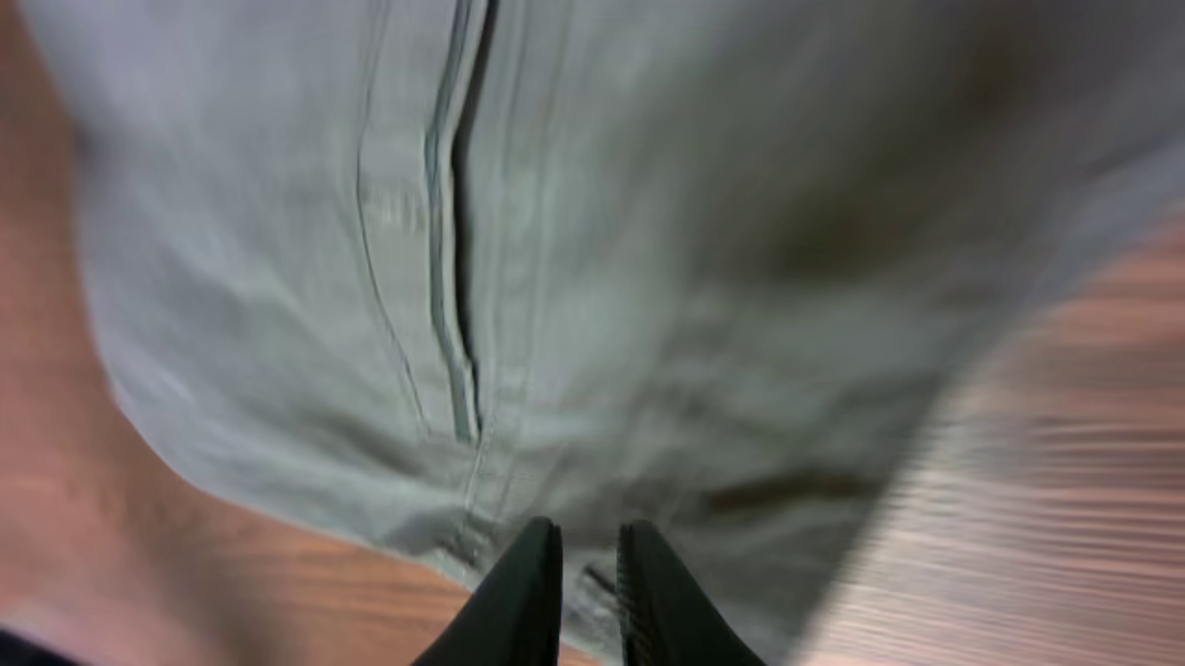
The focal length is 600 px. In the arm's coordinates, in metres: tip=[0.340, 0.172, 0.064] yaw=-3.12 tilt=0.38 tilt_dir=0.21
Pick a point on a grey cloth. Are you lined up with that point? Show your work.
Grey cloth: at (619, 315)
Where the gripper would land: (692, 341)
Offset right in the image ~ -0.020 m
Offset up in the image ~ 0.003 m
Image right, in the arm's axes = (cos(yaw), sin(yaw)) = (cos(-3.12), sin(-3.12)) = (-1.000, -0.022)
Image up, in the arm's axes = (-sin(yaw), cos(yaw)) = (0.022, -1.000)
Move = offset right * image right + offset up * image up = -0.020 * (-1.000, -0.022) + 0.003 * (0.022, -1.000) = (0.020, -0.003) m
Target = tip + move = (0.340, 0.172) + (0.020, -0.003) = (0.360, 0.169) m
Length of the move = sqrt(0.020**2 + (-0.003)**2) = 0.02022 m
Lined up (within 0.02 m)? 0.02022 >= 0.02, so no
